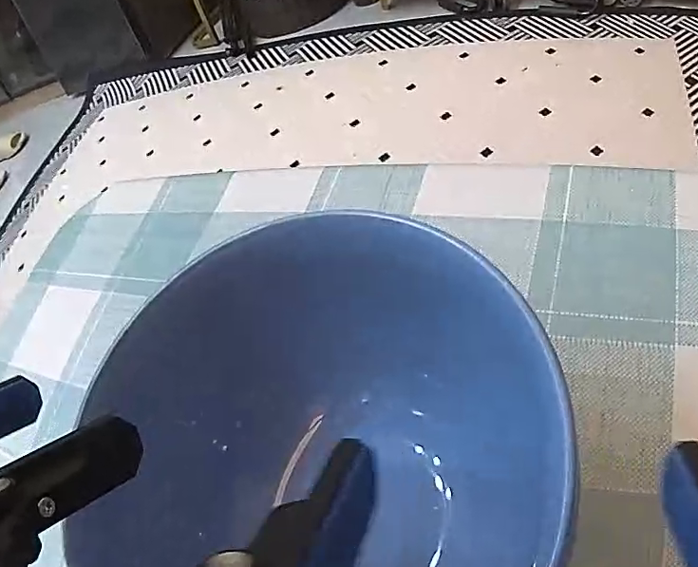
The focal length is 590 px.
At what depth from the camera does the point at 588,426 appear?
0.704 feet

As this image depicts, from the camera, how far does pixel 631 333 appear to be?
0.752 feet

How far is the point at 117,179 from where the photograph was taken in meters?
1.358

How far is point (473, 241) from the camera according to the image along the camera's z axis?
0.961 ft

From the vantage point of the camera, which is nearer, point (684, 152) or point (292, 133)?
point (684, 152)

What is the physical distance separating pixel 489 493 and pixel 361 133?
0.983 metres

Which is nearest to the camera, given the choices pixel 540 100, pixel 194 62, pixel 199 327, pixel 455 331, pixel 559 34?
pixel 455 331

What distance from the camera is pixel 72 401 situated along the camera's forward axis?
0.338m

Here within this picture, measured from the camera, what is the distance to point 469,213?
304 mm

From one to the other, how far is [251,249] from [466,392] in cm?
8.9

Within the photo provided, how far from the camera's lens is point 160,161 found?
4.308 feet

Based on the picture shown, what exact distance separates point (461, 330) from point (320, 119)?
3.461ft

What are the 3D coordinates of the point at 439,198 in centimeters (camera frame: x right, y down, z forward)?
(4.9, -4.8, 32.0)

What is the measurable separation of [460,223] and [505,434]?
15.6cm

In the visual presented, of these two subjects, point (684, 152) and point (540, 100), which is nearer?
point (684, 152)

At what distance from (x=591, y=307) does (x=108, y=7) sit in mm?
1740

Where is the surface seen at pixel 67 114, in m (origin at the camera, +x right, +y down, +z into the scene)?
(-0.991, -0.556, 1.761)

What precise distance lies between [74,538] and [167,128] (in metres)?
1.385

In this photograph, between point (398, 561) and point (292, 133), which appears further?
point (292, 133)

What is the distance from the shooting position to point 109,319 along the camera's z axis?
14.45 inches

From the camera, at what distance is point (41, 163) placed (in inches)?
63.28

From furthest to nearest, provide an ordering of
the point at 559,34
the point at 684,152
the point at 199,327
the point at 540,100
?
the point at 559,34 > the point at 540,100 > the point at 684,152 > the point at 199,327

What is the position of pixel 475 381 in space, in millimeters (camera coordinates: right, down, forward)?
(40, 31, 182)
